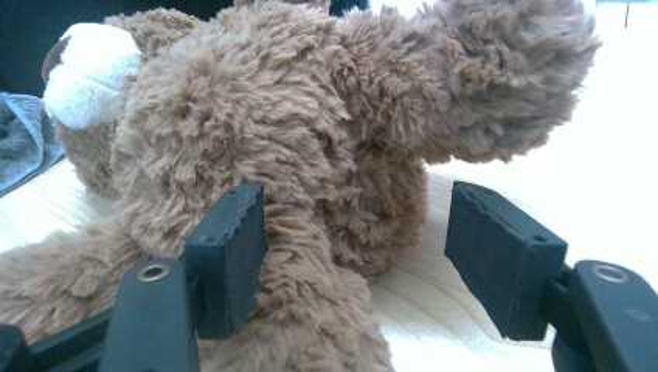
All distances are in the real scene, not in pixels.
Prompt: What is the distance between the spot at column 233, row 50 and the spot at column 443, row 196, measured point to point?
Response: My estimate is 15.0 centimetres.

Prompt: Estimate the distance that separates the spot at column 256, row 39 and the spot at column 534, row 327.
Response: About 13.8 centimetres apart.

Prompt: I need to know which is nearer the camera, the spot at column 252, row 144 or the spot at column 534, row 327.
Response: The spot at column 534, row 327, I think.

